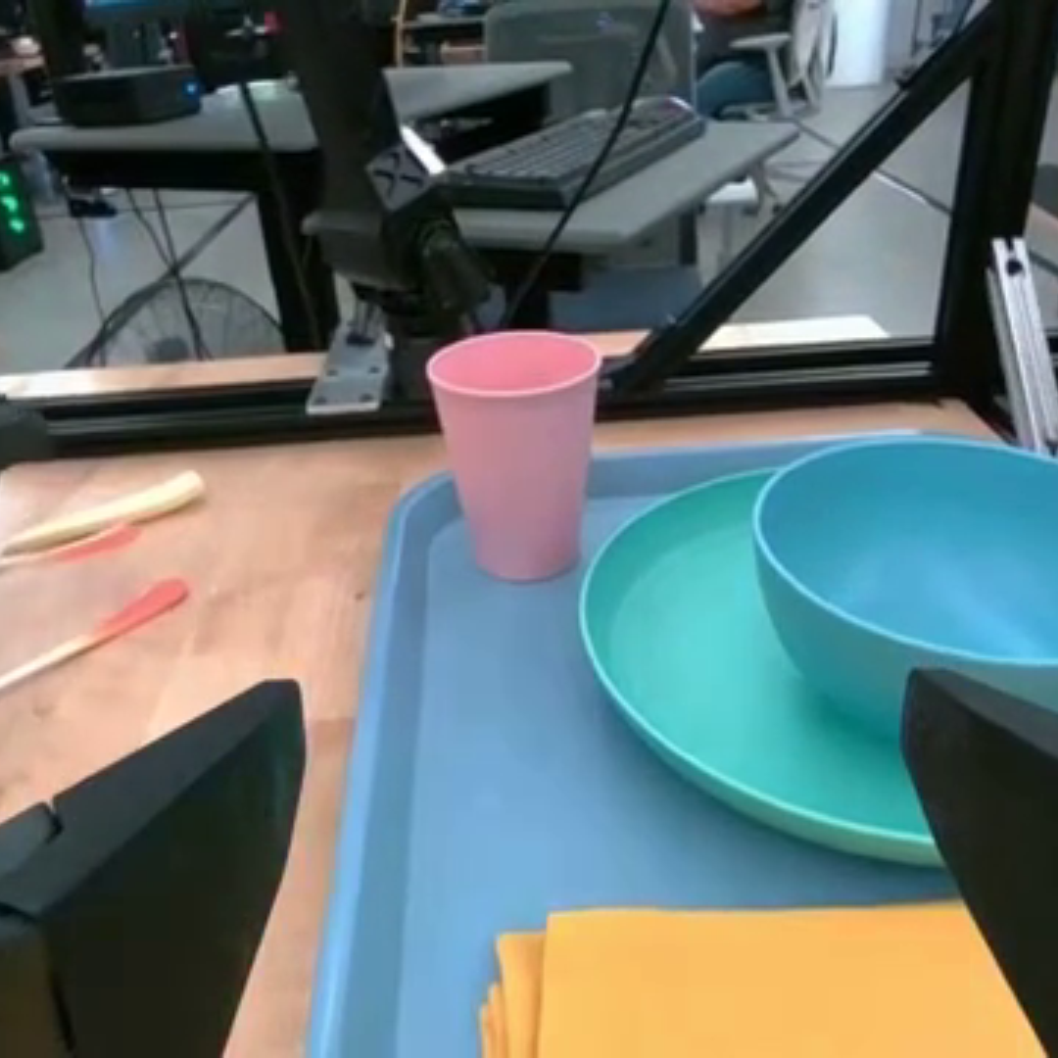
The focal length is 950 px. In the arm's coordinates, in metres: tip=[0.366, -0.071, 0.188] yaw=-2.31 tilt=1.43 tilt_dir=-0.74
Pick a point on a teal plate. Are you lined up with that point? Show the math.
Teal plate: pixel (706, 686)
Going straight down, the gripper lands: below the picture
Gap right in the picture ≈ 0.068 m
Gap up in the picture ≈ 0.242 m
Picture right, in the arm's axes = (cos(yaw), sin(yaw)) = (cos(-2.31), sin(-2.31)) = (-0.674, -0.739)
Picture up, in the arm's axes = (-sin(yaw), cos(yaw)) = (0.739, -0.674)
Move = gap right * picture right + gap up * picture up = 0.068 * (-0.674, -0.739) + 0.242 * (0.739, -0.674) = (0.133, -0.213) m
Goal = tip + move = (0.366, -0.071) + (0.133, -0.213) = (0.499, -0.284) m
Distance to move = sqrt(0.133^2 + (-0.213)^2) = 0.251 m
Lined up (within 0.02 m)? 0.251 >= 0.02, so no
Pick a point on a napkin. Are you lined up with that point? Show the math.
Napkin: pixel (836, 983)
Going straight down, the gripper lands: below the picture
Gap right in the picture ≈ 0.080 m
Gap up in the picture ≈ 0.098 m
Picture right, in the arm's axes = (cos(yaw), sin(yaw)) = (cos(-2.31), sin(-2.31)) = (-0.674, -0.739)
Picture up, in the arm's axes = (-sin(yaw), cos(yaw)) = (0.739, -0.674)
Move = gap right * picture right + gap up * picture up = 0.080 * (-0.674, -0.739) + 0.098 * (0.739, -0.674) = (0.019, -0.125) m
Goal = tip + move = (0.366, -0.071) + (0.019, -0.125) = (0.385, -0.196) m
Distance to move = sqrt(0.019^2 + (-0.125)^2) = 0.126 m
Lined up (within 0.02 m)? 0.126 >= 0.02, so no
